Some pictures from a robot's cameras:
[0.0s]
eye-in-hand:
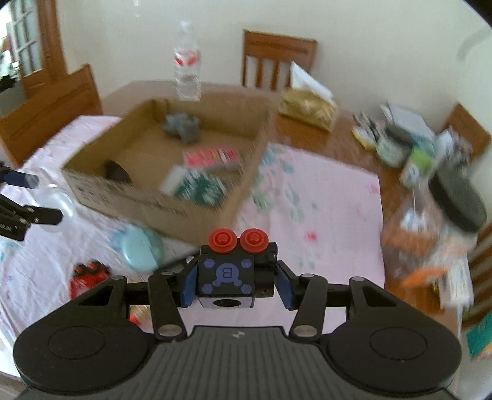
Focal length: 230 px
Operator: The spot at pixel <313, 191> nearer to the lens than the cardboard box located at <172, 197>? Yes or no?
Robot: No
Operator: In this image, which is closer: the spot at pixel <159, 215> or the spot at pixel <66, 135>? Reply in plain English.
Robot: I'd say the spot at pixel <159, 215>.
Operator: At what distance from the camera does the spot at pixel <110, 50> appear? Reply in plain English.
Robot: Approximately 117.4 cm.
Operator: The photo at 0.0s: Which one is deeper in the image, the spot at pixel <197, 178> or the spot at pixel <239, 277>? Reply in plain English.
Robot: The spot at pixel <197, 178>, by depth.
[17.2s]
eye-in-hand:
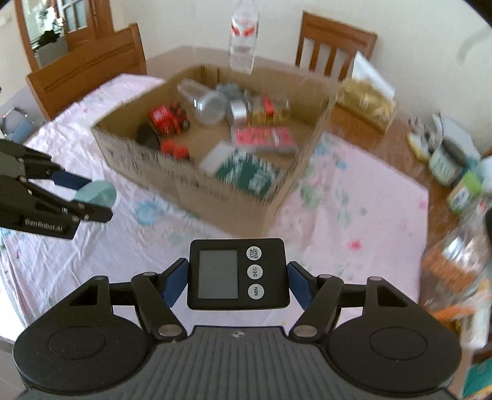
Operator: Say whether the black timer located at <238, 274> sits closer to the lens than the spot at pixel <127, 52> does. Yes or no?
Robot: Yes
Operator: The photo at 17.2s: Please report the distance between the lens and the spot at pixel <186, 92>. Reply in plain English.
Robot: The spot at pixel <186, 92> sits about 32.4 cm away.
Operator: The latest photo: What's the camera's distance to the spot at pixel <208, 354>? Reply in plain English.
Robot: Looks like 4.7 cm.
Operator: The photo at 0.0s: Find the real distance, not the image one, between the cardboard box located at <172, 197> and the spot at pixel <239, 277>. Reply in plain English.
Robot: Around 12.5 cm.
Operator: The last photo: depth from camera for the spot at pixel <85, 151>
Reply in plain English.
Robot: I'd estimate 31.5 cm.
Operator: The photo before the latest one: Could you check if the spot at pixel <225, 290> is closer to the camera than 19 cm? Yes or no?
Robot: Yes
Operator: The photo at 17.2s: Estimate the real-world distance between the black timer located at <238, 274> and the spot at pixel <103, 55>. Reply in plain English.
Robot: Approximately 74.1 cm.
